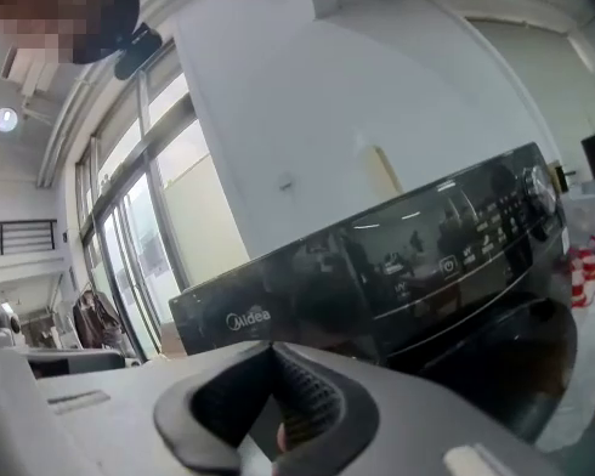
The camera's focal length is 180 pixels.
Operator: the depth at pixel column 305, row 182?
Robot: 983mm
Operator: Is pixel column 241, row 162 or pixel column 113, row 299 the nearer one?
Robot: pixel column 241, row 162
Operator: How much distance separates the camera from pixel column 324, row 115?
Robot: 949mm
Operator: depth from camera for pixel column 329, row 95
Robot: 938mm
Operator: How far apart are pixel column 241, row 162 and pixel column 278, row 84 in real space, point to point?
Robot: 573mm
